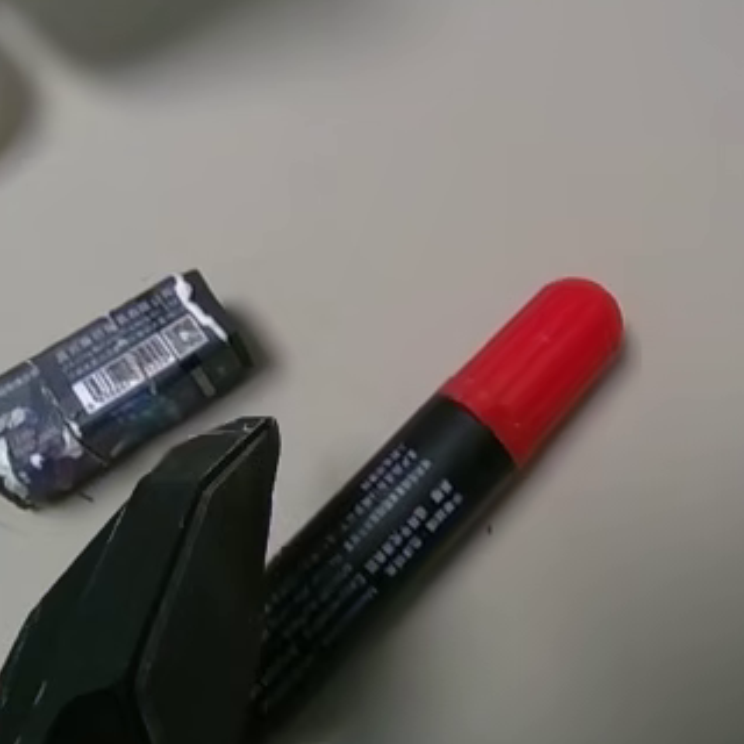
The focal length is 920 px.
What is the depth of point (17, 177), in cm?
16.0
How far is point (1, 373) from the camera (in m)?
0.149
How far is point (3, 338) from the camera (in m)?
0.150
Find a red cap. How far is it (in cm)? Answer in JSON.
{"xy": [540, 373], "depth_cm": 14.3}
